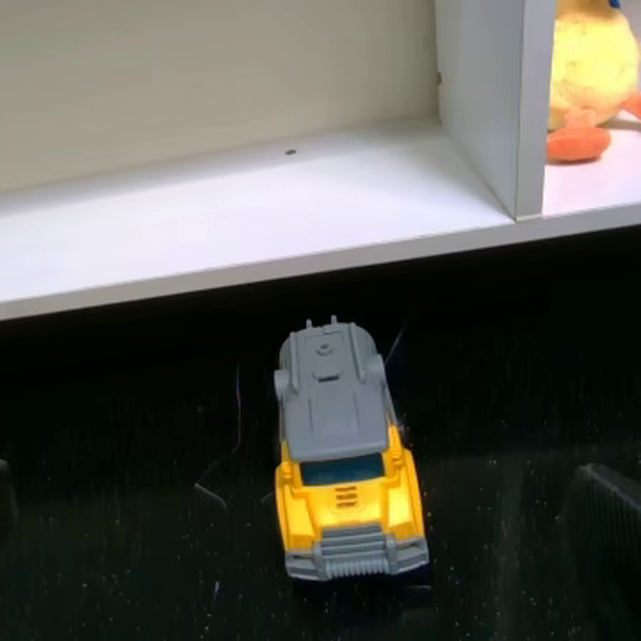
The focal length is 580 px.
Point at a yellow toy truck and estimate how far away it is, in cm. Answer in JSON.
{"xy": [349, 513], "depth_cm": 22.1}
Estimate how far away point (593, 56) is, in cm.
31.7
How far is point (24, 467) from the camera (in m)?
0.348
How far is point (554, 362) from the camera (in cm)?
33.1
